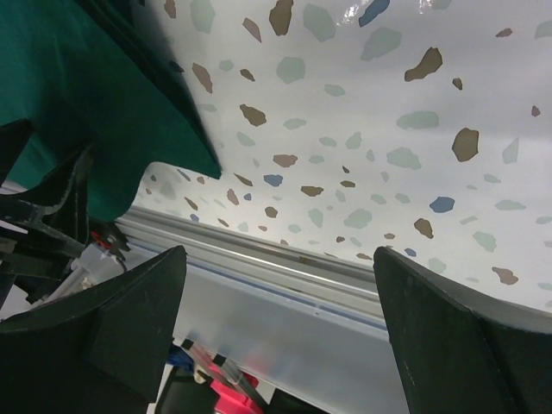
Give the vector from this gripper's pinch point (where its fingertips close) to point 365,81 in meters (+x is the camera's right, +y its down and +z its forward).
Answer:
(0.044, -0.085, 0.024)

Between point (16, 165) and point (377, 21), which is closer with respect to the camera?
point (377, 21)

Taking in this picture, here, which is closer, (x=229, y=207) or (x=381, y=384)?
(x=229, y=207)

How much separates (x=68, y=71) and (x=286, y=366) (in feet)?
1.969

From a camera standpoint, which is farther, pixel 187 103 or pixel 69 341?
pixel 187 103

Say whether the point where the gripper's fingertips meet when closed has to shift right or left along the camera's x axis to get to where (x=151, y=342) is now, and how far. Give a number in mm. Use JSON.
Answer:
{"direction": "left", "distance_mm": 41}

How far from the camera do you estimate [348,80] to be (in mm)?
177

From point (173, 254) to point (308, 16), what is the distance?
12.7 cm

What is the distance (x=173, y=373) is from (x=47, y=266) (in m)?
2.421

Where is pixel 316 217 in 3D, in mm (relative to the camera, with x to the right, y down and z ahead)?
(28, 4, 275)

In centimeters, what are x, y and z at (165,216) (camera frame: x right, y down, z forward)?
(-14.3, 0.5, 41.2)

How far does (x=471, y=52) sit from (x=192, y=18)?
0.147m

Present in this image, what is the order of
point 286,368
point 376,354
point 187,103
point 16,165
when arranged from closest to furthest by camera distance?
1. point 187,103
2. point 16,165
3. point 376,354
4. point 286,368

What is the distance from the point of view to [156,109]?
0.239 metres

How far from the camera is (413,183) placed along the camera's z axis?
20.6 cm

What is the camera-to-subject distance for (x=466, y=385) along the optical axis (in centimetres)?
7.5

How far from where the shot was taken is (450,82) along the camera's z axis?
0.155 metres

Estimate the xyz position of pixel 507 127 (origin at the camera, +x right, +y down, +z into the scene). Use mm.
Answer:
(106, -40, 158)

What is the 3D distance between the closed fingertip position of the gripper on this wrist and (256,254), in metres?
0.224

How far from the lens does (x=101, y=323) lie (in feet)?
0.261

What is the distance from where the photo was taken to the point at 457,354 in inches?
3.11

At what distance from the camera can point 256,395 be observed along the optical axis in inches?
40.83

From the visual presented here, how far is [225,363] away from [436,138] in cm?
83.7

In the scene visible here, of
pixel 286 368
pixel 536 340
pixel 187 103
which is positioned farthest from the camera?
pixel 286 368

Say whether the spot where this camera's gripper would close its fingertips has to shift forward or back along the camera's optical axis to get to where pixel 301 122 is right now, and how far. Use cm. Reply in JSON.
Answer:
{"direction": "forward", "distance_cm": 6.2}

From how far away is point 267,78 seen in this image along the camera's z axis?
0.199 m

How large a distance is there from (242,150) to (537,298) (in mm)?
231
